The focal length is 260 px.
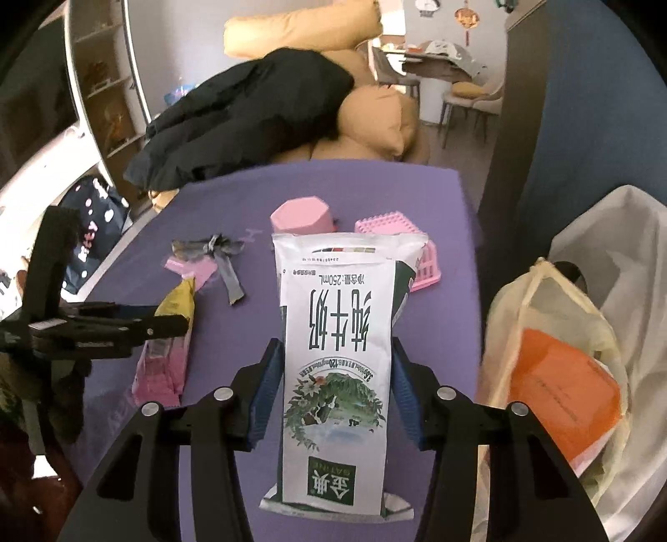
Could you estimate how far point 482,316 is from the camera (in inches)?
7.59

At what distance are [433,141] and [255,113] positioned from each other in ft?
6.509

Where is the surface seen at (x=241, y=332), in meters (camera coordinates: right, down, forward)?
(-0.080, 0.045, 0.209)

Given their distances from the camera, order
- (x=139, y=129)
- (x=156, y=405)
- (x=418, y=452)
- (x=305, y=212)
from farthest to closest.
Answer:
(x=139, y=129) → (x=305, y=212) → (x=418, y=452) → (x=156, y=405)

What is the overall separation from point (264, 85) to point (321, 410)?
2.509ft

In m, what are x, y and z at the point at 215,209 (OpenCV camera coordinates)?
(-0.186, -0.110, 0.366)

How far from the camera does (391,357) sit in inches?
4.03

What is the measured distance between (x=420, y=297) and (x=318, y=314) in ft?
0.423

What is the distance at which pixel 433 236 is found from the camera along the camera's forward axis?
259mm

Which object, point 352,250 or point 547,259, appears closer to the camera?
point 352,250

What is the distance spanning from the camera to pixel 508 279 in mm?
402

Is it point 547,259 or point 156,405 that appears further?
point 547,259

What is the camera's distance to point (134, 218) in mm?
1378

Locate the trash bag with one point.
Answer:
(584,355)

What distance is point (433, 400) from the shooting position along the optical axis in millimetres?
71

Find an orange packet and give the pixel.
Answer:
(563,388)

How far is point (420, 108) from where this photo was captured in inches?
86.97

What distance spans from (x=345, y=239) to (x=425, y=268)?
0.116 meters

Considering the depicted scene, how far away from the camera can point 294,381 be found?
101 mm

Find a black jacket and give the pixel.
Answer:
(250,121)
